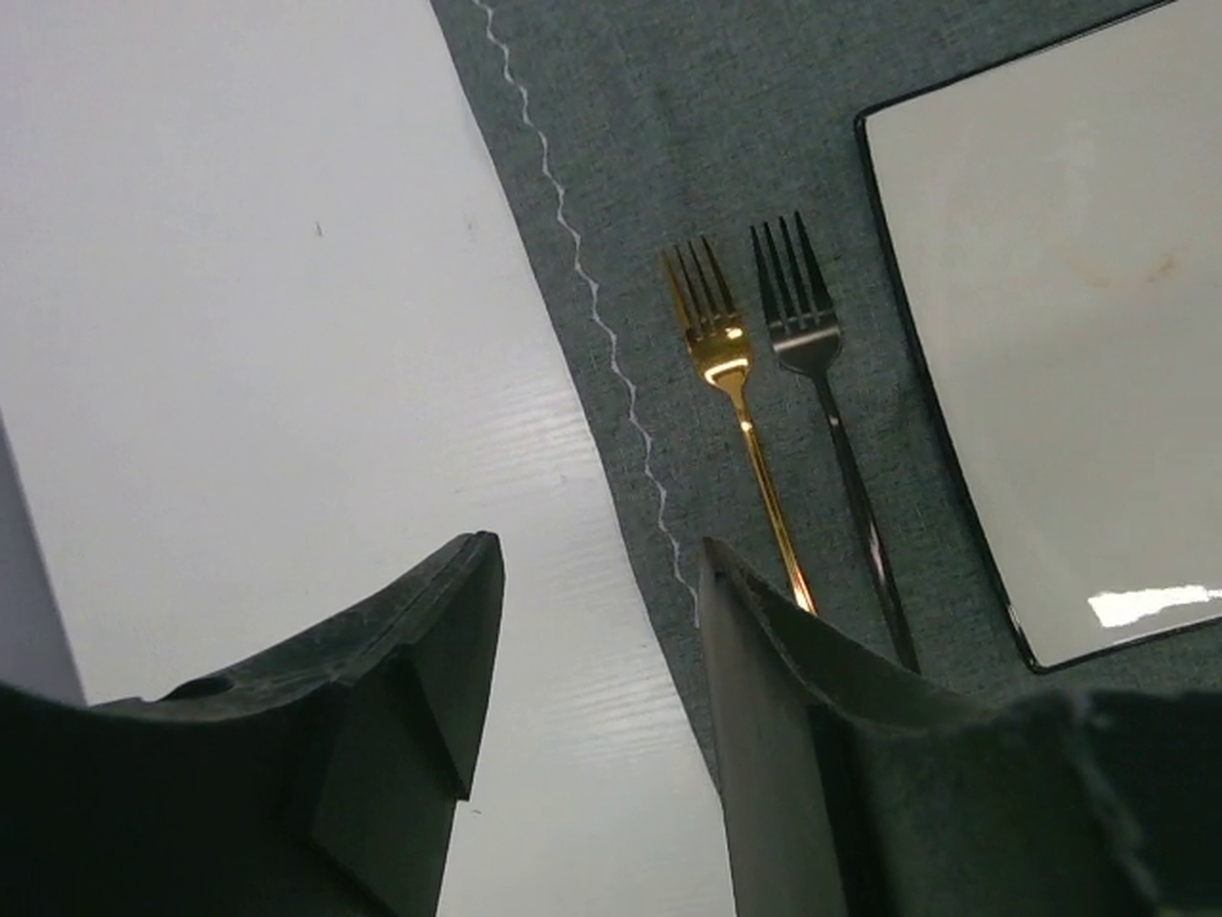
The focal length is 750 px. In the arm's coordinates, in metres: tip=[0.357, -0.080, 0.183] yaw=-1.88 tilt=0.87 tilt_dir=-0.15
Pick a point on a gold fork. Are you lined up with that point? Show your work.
Gold fork: at (715, 329)
Going straight down, the gripper lands at: (686, 490)
Error right in the picture ≈ 0.012 m
Error up in the picture ≈ 0.065 m
Picture right, in the arm's axes = (cos(yaw), sin(yaw)) = (cos(-1.88), sin(-1.88)) = (-0.304, -0.953)
Picture up, in the arm's axes = (-sin(yaw), cos(yaw)) = (0.953, -0.304)
Move = error right * picture right + error up * picture up = 0.012 * (-0.304, -0.953) + 0.065 * (0.953, -0.304) = (0.058, -0.031) m
Target = tip + move = (0.357, -0.080) + (0.058, -0.031) = (0.415, -0.111) m
Length of the move = sqrt(0.058^2 + (-0.031)^2) = 0.066 m
Lined up (within 0.02 m)? 0.066 >= 0.02, so no
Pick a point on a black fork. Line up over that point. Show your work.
Black fork: at (804, 325)
Going straight down, the gripper lands at: (686, 490)
Error right in the picture ≈ 0.046 m
Error up in the picture ≈ 0.065 m
Picture right, in the arm's axes = (cos(yaw), sin(yaw)) = (cos(-1.88), sin(-1.88)) = (-0.304, -0.953)
Picture up, in the arm's axes = (-sin(yaw), cos(yaw)) = (0.953, -0.304)
Move = error right * picture right + error up * picture up = 0.046 * (-0.304, -0.953) + 0.065 * (0.953, -0.304) = (0.048, -0.064) m
Target = tip + move = (0.357, -0.080) + (0.048, -0.064) = (0.405, -0.144) m
Length of the move = sqrt(0.048^2 + (-0.064)^2) = 0.080 m
Lined up before moving (within 0.02 m)? 0.080 >= 0.02, so no
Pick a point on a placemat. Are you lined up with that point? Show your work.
Placemat: at (646, 125)
Going straight down, the gripper lands at: (686, 490)
Error right in the picture ≈ -0.016 m
Error up in the picture ≈ 0.147 m
Picture right, in the arm's axes = (cos(yaw), sin(yaw)) = (cos(-1.88), sin(-1.88)) = (-0.304, -0.953)
Picture up, in the arm's axes = (-sin(yaw), cos(yaw)) = (0.953, -0.304)
Move = error right * picture right + error up * picture up = -0.016 * (-0.304, -0.953) + 0.147 * (0.953, -0.304) = (0.145, -0.029) m
Target = tip + move = (0.357, -0.080) + (0.145, -0.029) = (0.502, -0.109) m
Length of the move = sqrt(0.145^2 + (-0.029)^2) = 0.148 m
Lined up (within 0.02 m)? 0.148 >= 0.02, so no
